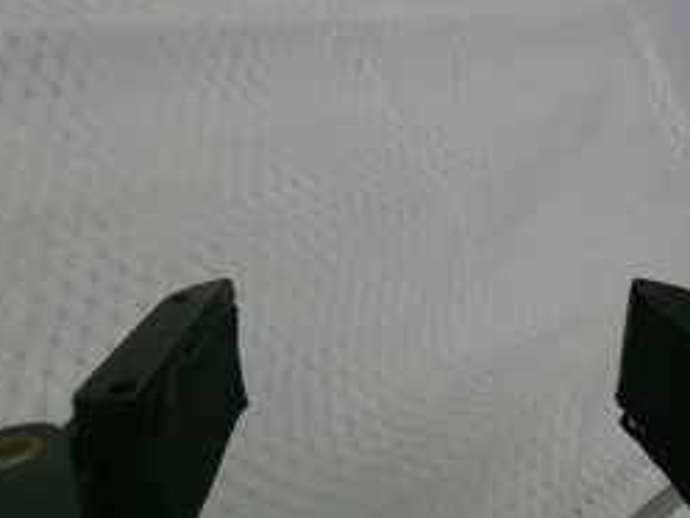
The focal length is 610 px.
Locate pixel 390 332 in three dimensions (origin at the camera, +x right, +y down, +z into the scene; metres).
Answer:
(0.015, 0.023, 0.189)

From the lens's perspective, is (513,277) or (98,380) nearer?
(98,380)

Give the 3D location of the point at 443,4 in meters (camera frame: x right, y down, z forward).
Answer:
(0.041, -0.104, 0.249)

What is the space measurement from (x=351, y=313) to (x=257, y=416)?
43 millimetres

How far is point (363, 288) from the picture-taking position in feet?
0.62

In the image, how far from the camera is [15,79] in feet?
0.52

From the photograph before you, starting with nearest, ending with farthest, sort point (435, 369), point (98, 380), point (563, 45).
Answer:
point (98, 380) < point (435, 369) < point (563, 45)

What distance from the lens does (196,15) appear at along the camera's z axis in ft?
0.63

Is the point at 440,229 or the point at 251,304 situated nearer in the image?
the point at 251,304

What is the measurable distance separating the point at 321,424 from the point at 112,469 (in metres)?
0.10

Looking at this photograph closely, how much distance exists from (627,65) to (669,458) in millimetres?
270

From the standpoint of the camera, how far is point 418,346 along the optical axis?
19.3 cm

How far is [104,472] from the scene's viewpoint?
0.224 feet

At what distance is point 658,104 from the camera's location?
0.31 meters

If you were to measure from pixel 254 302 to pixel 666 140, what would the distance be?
24.0cm

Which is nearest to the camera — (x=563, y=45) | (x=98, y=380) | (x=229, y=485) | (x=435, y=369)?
(x=98, y=380)

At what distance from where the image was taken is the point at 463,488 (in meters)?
0.18

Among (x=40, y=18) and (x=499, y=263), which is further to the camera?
(x=499, y=263)

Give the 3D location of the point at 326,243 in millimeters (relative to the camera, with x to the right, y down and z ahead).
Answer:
(-5, -5, 188)

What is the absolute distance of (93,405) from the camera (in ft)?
0.22

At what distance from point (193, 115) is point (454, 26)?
12.4 cm

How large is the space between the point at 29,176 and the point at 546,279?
0.577 ft

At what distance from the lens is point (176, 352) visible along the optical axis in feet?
0.26
